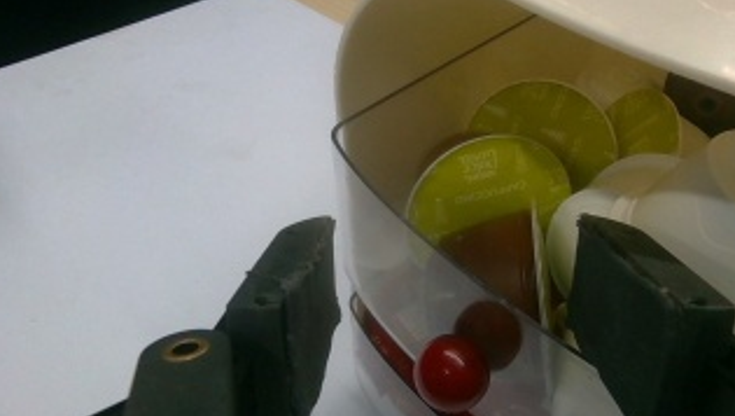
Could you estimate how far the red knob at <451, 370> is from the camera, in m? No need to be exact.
It's 0.09 meters away.
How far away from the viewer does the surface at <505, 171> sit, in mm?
142 millimeters, roughly.
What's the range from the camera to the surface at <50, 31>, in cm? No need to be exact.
About 57 centimeters.
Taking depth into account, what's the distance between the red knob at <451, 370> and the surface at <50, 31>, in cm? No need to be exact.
Straight line: 63 centimeters.
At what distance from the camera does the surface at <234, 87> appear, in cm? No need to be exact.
43 centimeters or so.
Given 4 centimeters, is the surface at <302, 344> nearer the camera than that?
no
